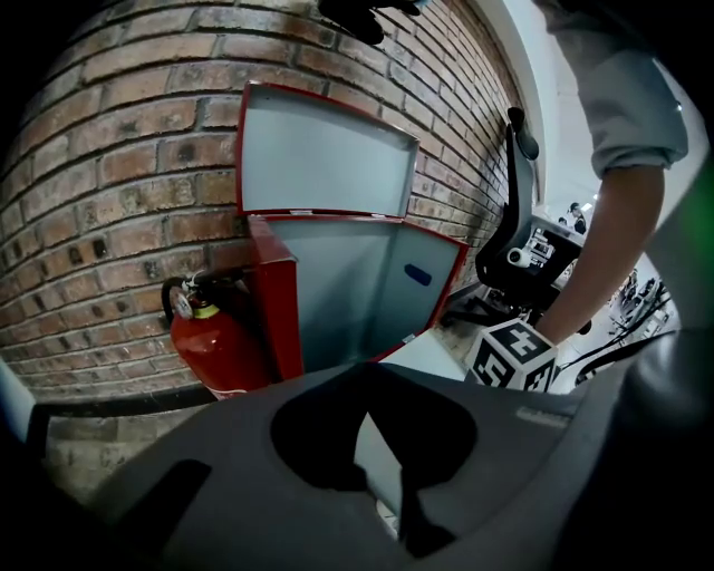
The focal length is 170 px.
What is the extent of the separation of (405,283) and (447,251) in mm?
146

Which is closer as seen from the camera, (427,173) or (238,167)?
(238,167)

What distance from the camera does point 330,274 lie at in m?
0.358

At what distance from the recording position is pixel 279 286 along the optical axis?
10.6 cm

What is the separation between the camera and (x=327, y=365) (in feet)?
1.783

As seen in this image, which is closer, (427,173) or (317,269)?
(317,269)

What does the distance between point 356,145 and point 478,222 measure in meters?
0.803

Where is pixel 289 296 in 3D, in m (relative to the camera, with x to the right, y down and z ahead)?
(-0.050, 0.009, 0.114)

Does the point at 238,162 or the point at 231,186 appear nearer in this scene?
the point at 238,162

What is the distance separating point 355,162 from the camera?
28.4cm

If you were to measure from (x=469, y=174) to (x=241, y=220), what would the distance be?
75.1 cm

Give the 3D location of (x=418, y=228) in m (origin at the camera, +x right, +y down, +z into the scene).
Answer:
(0.130, -0.124, 0.348)

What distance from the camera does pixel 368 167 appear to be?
305 millimetres

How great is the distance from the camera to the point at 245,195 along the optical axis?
0.204 metres

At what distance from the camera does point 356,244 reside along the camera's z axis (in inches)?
14.06

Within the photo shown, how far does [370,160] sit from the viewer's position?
0.300m

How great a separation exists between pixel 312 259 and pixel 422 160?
386mm

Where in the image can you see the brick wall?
(123, 144)
